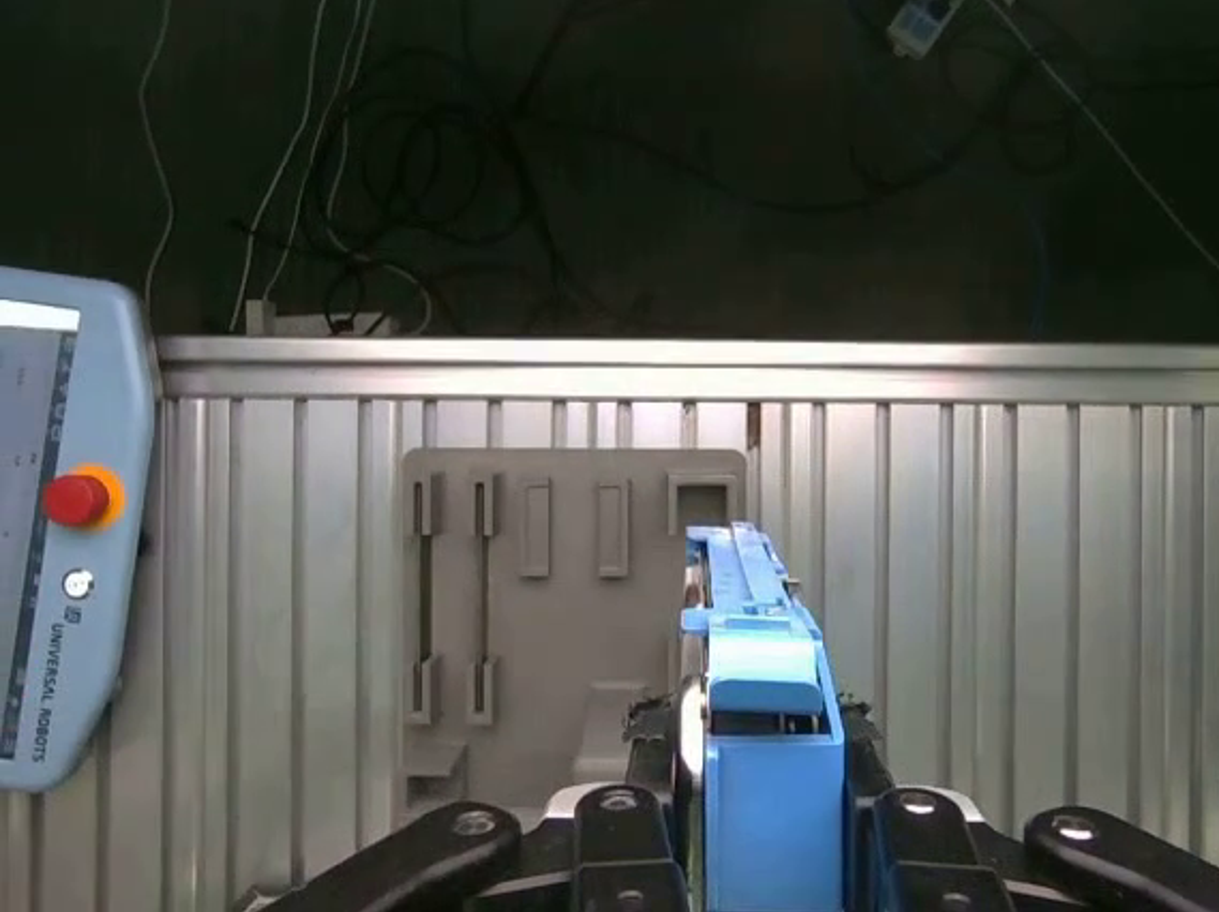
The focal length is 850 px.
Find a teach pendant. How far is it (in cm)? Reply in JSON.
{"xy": [54, 529], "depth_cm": 47.7}
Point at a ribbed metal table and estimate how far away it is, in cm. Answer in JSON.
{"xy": [1072, 594], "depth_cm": 52.4}
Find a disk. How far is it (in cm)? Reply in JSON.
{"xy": [761, 737], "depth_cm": 12.8}
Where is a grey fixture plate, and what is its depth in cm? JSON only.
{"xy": [562, 594], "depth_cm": 50.9}
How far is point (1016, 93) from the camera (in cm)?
135.7
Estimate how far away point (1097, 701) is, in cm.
52.4
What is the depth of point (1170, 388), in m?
0.526
